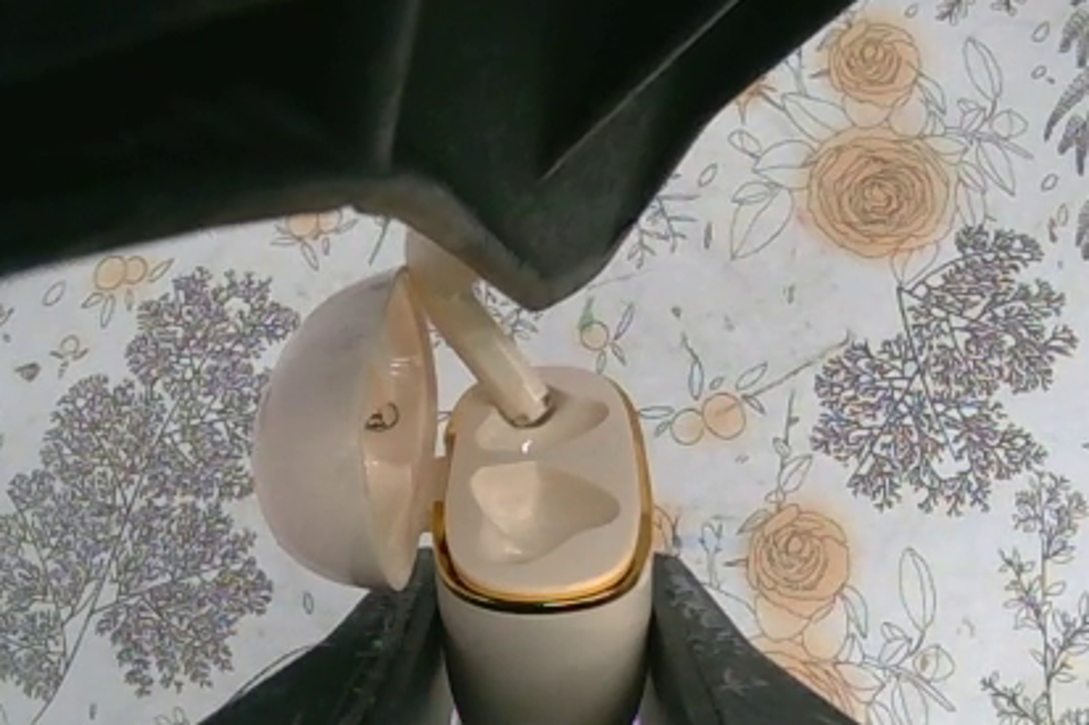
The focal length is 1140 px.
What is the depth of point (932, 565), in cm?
28.8
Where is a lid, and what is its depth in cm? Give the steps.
Position in the image: (349, 404)
Edges: (260, 418), (436, 433)
Size in the image = √((436 - 260)² + (433 - 418)²) = 177 px
Real size ≈ 1.8 cm
Depth = focal length · real size / size in the image = 1140 · 1.8 / 177 = 11.6 cm
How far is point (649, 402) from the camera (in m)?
0.307
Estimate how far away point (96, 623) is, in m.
0.308
